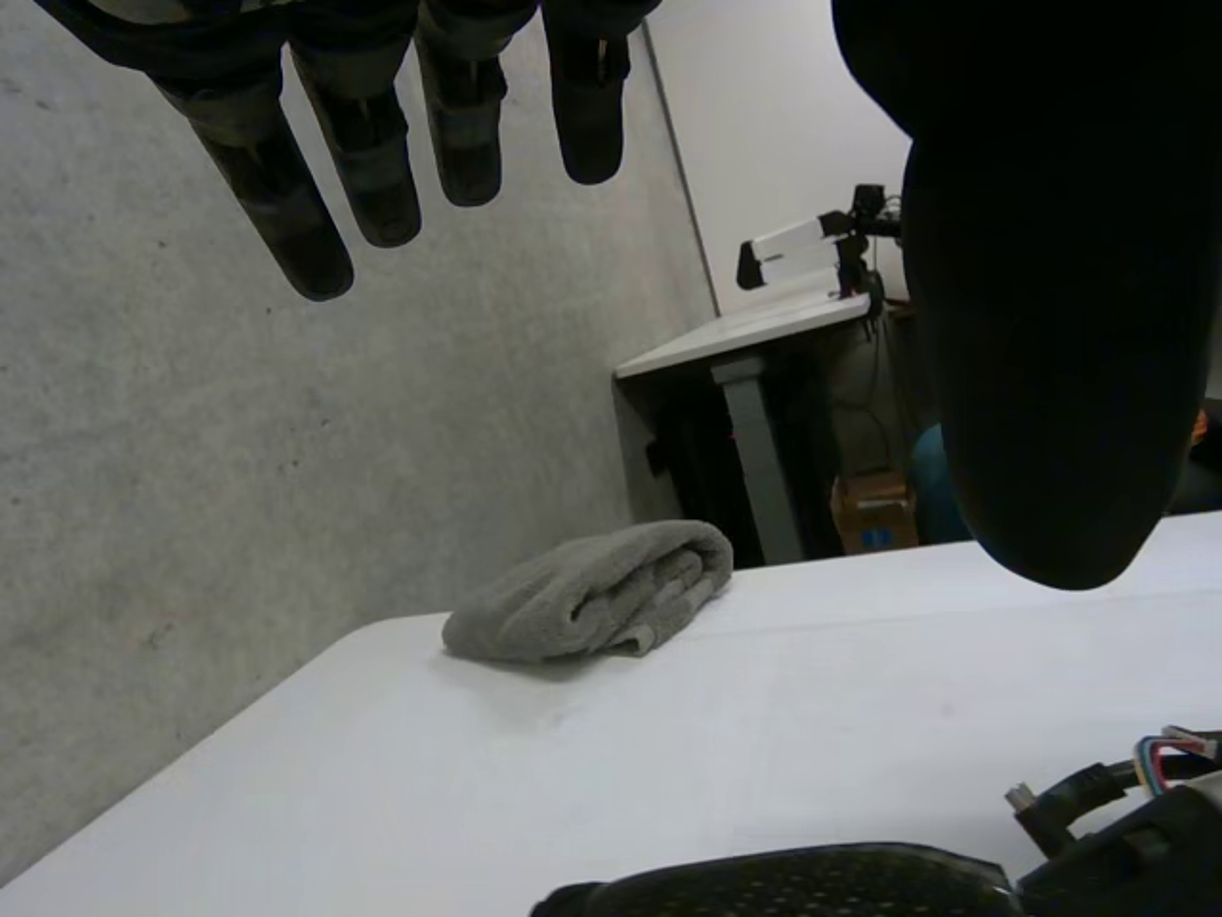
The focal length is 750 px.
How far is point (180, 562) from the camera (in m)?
0.715
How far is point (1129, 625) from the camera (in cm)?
45.3
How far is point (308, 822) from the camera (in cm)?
50.3
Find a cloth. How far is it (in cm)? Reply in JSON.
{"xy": [621, 591], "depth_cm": 61.4}
